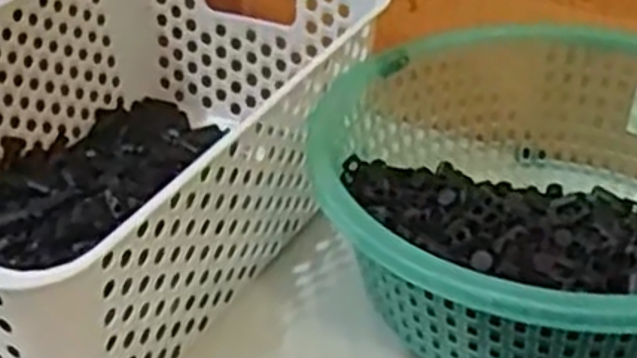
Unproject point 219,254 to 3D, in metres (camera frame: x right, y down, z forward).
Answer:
(-0.047, 0.036, 0.475)

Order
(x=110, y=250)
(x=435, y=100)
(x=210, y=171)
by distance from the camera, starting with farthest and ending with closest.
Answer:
(x=435, y=100) → (x=210, y=171) → (x=110, y=250)

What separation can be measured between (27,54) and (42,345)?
0.254 meters

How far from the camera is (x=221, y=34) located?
2.112 ft

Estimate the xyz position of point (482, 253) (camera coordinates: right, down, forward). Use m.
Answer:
(0.068, 0.031, 0.427)

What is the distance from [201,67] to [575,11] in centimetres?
24.1

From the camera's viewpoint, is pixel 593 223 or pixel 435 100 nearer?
pixel 593 223

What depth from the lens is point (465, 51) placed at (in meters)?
0.578

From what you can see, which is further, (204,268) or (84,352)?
(204,268)

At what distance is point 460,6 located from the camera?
620 mm

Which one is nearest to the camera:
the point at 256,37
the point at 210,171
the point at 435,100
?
the point at 210,171

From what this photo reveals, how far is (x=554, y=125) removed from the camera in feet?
1.966

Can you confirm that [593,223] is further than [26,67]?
No

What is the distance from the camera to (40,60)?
0.606 metres

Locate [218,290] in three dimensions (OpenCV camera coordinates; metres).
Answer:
(-0.048, 0.054, 0.486)

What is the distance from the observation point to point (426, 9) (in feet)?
2.057

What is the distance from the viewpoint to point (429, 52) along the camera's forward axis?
0.567m

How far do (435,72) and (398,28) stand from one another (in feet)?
0.230

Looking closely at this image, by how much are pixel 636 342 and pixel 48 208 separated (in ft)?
0.905

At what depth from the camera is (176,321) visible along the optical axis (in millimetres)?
457

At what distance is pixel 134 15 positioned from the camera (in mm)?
653

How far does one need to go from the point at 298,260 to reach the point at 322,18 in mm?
151

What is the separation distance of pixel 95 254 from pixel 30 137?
0.825 ft
